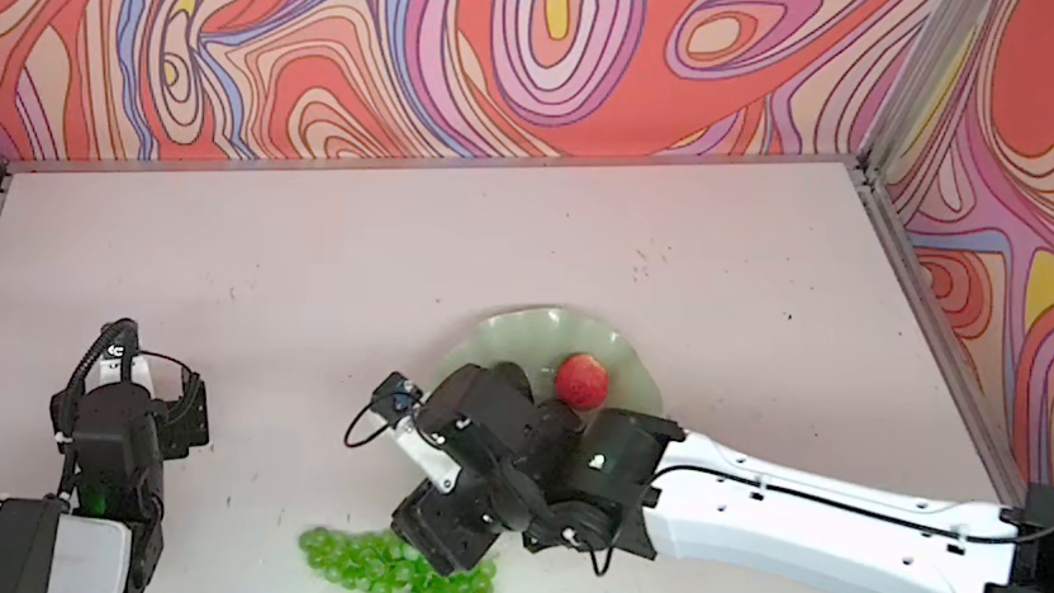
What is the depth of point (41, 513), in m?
0.506
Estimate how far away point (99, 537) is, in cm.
65.3
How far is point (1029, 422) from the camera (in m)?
0.989
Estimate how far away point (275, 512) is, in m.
0.929
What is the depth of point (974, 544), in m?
0.458
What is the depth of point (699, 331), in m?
1.076
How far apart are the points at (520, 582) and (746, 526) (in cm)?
41.1
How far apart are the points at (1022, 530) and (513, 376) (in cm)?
55.3
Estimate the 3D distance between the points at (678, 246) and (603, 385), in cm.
26.7
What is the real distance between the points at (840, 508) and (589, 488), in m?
0.137
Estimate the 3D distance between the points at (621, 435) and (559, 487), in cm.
5.1
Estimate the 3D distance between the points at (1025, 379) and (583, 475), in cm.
70.4
